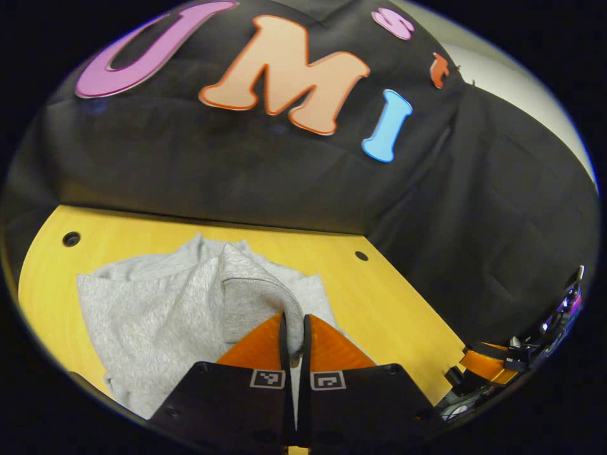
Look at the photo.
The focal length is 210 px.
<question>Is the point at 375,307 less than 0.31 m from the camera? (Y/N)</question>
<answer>N</answer>
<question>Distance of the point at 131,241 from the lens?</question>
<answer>0.298 m</answer>
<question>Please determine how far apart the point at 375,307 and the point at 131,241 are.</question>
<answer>0.563 m</answer>
